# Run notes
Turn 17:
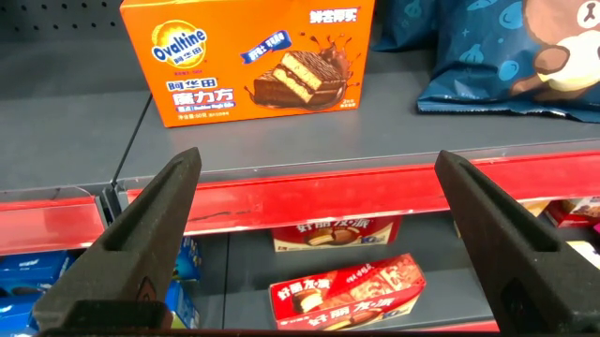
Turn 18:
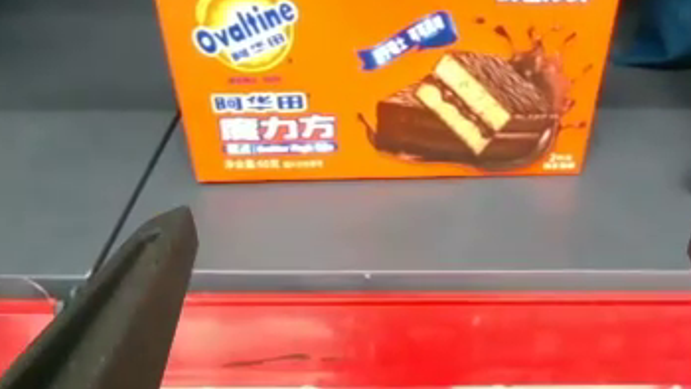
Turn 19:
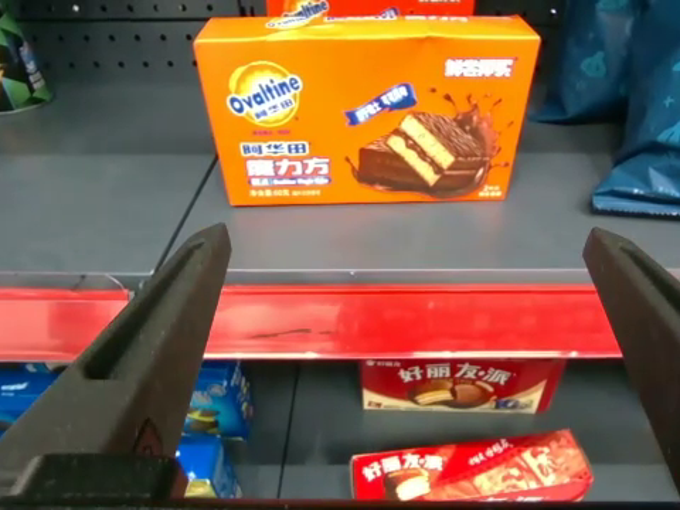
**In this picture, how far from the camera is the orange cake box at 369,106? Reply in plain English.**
Approximately 0.295 meters.

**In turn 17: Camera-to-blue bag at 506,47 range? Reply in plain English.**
Roughly 0.278 meters.

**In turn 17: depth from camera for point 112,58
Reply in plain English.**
About 0.406 meters.

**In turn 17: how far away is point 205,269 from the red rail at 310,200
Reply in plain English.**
About 0.535 meters, straight-line.

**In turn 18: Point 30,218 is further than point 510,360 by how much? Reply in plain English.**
Looks like 0.053 meters.

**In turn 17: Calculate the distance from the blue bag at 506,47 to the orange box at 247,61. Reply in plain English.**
I get 0.236 meters.

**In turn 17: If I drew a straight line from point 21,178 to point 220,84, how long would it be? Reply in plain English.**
About 0.188 meters.

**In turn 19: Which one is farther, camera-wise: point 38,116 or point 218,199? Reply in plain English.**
Farther: point 38,116

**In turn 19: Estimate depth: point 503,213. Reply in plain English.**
I'd say 0.322 meters.

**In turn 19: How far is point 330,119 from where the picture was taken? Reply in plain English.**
It's about 0.301 meters away.

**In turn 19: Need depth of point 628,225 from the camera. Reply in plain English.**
About 0.300 meters from the camera.

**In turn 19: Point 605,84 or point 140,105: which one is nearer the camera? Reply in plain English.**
I'd say point 605,84.

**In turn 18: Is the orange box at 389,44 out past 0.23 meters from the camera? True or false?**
true

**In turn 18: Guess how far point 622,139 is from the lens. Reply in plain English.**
It's about 0.360 meters away.

